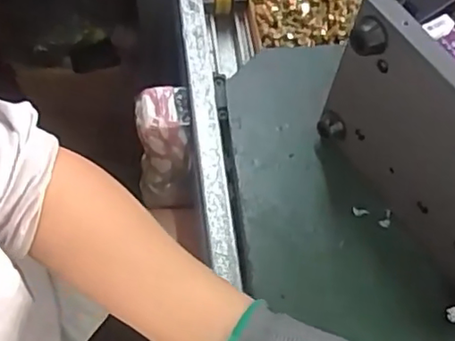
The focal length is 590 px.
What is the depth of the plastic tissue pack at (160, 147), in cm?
60.0
